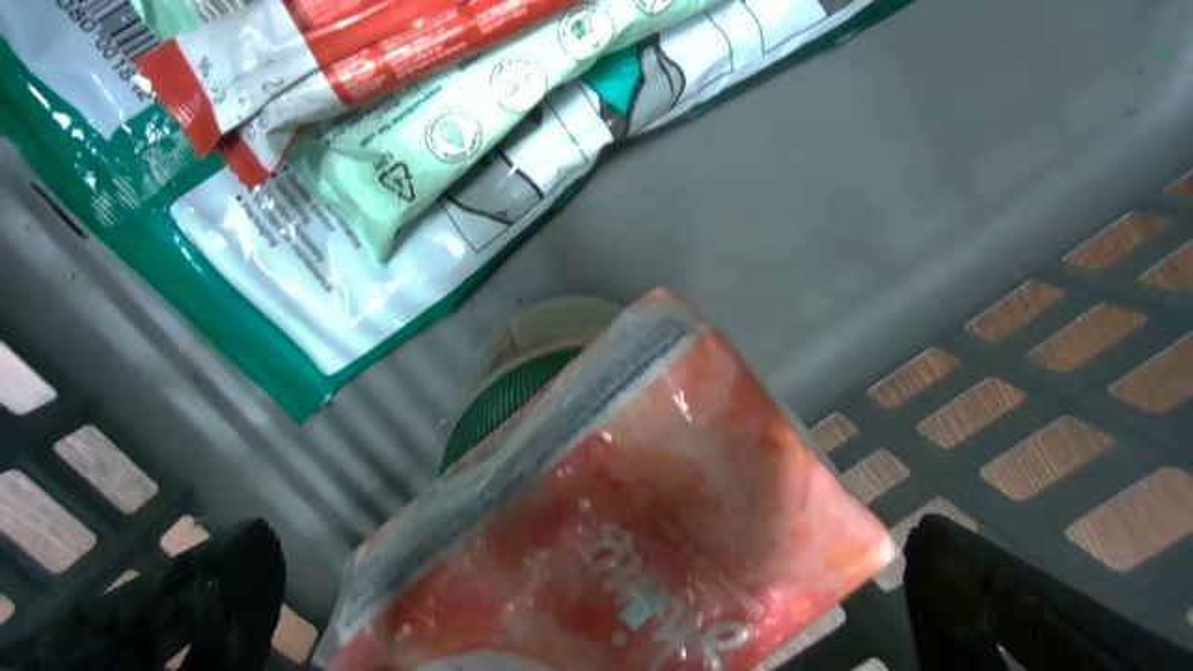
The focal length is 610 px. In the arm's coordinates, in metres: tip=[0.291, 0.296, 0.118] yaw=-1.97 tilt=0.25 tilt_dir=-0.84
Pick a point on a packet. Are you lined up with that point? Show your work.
Packet: at (640, 537)
Spot straight below the gripper: (591, 550)
Gap right in the picture ≈ 0.006 m
Gap up in the picture ≈ 0.009 m
Picture right, in the arm's axes = (cos(yaw), sin(yaw)) = (cos(-1.97), sin(-1.97)) = (-0.389, -0.921)
Picture up, in the arm's axes = (-sin(yaw), cos(yaw)) = (0.921, -0.389)
Move = gap right × picture right + gap up × picture up = 0.006 × (-0.389, -0.921) + 0.009 × (0.921, -0.389) = (0.006, -0.009) m
Goal = tip + move = (0.291, 0.296) + (0.006, -0.009) = (0.297, 0.287) m
Length of the move = √(0.006² + (-0.009)²) = 0.011 m
Lined up (within 0.02 m)? 0.011 < 0.02, so yes
